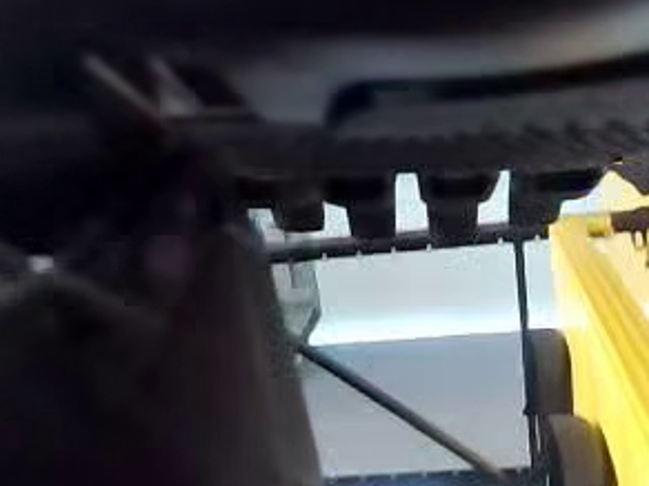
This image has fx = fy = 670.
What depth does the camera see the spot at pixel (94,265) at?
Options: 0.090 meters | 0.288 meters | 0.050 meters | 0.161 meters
0.050 meters
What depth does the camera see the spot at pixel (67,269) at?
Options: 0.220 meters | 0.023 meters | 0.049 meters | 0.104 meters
0.049 meters
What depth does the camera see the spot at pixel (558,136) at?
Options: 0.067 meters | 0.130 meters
0.067 meters
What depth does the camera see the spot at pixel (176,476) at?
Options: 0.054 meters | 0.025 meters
0.054 meters
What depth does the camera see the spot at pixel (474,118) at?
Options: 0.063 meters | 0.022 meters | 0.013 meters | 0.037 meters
0.063 meters
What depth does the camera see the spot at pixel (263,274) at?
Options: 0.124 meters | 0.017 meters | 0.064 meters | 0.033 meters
0.064 meters
